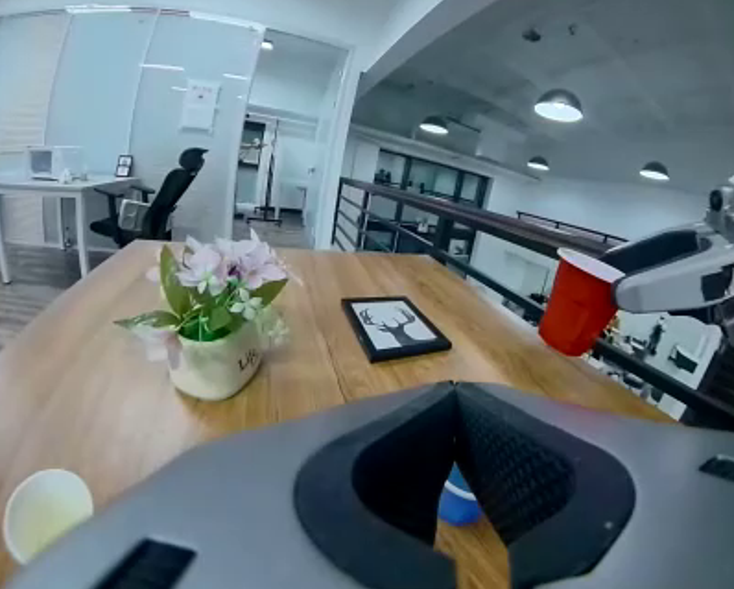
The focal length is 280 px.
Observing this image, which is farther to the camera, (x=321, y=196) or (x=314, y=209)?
(x=314, y=209)

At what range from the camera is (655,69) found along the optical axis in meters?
1.523

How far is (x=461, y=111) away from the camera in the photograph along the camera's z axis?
486.5 centimetres

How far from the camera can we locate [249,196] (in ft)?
16.551

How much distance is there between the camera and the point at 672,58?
1202 millimetres

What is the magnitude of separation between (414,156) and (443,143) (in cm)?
72.9

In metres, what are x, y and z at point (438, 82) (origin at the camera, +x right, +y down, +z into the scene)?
(1.167, -4.125, 4.343)

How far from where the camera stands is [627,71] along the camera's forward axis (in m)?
1.853

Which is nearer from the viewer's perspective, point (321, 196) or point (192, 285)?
point (192, 285)

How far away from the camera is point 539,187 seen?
17.480 feet

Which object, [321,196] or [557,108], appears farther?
[321,196]

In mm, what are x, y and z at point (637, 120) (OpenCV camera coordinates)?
(4623, -3020, 2763)

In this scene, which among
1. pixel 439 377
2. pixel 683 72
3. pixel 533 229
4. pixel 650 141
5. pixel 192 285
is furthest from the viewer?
pixel 650 141

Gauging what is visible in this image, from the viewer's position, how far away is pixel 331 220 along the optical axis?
3.233 metres

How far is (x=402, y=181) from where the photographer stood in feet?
19.763

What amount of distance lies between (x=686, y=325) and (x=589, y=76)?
4351mm

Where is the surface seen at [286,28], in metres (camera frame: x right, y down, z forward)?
(-1.032, -2.627, 2.169)

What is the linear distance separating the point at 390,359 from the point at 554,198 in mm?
6716

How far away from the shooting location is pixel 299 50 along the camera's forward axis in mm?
2658

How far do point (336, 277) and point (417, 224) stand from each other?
5.985 meters

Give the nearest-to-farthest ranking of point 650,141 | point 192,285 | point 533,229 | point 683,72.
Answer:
point 192,285 < point 533,229 < point 683,72 < point 650,141

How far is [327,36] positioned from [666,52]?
158.07 inches

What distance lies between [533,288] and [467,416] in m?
6.419
